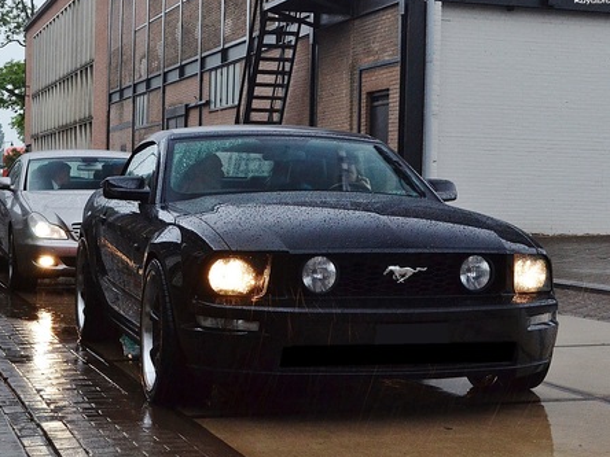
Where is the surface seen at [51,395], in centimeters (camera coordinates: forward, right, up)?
(676, -134, -89)

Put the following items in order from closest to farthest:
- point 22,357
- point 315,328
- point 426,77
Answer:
point 315,328 → point 22,357 → point 426,77

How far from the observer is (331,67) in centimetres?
2767

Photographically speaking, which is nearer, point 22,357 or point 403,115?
point 22,357

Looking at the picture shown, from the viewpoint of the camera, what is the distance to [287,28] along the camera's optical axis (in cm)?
2979

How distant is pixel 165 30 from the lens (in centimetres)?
4280

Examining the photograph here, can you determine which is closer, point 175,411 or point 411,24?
point 175,411

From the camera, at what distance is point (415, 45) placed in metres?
23.4

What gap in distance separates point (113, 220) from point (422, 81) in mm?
16213

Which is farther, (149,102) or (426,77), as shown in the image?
(149,102)

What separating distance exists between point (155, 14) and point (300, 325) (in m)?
40.2

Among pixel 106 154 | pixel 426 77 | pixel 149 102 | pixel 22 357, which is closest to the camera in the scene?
pixel 22 357

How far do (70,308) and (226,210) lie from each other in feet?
18.6

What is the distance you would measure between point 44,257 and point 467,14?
1340cm

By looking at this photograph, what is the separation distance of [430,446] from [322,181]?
6.65ft

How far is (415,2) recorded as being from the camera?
23.3m

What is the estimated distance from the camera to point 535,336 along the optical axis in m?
6.04

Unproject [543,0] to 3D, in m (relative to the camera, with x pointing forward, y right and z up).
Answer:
(24.11, 4.51, 4.32)

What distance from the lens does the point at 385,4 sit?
24.5m

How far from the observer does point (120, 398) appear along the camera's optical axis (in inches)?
264

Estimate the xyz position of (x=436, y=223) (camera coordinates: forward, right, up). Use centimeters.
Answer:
(611, 63, 3)

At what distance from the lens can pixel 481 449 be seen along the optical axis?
539cm

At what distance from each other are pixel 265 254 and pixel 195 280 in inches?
14.7
